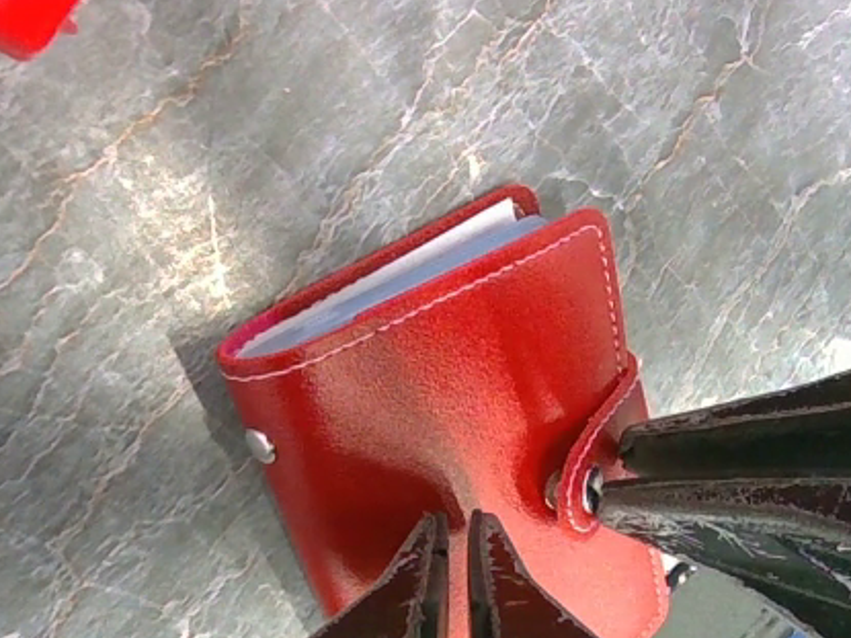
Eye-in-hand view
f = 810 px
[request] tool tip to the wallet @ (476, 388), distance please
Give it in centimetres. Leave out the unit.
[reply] 2.8
